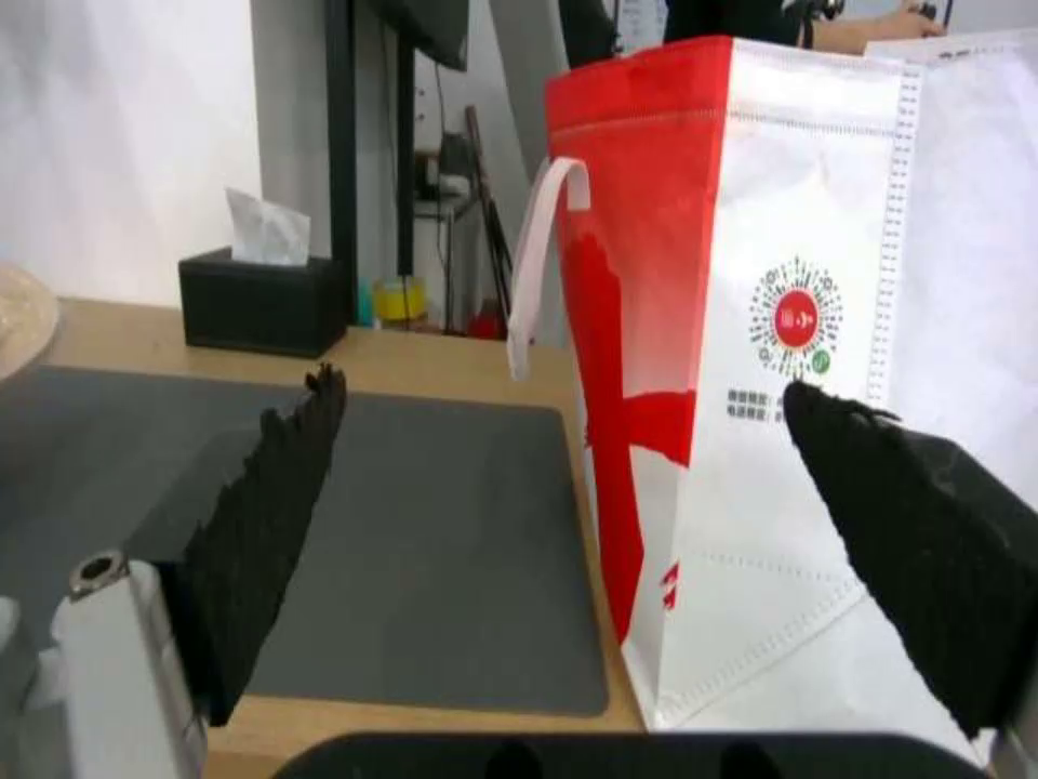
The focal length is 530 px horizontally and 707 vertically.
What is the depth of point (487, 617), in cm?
38.9
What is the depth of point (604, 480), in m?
0.331
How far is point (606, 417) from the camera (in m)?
0.321
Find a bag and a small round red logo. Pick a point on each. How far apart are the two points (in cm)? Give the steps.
Bag: at (733, 171), depth ≈ 25.3 cm
Small round red logo: at (798, 309), depth ≈ 25.9 cm
Offset in the image plane ≈ 6.0 cm
Depth offset = 25.9 - 25.3 = 0.6 cm
Total distance = √(offset in the image plane² + depth offset²) = √(6.0² + 0.6²) = 6.0 cm
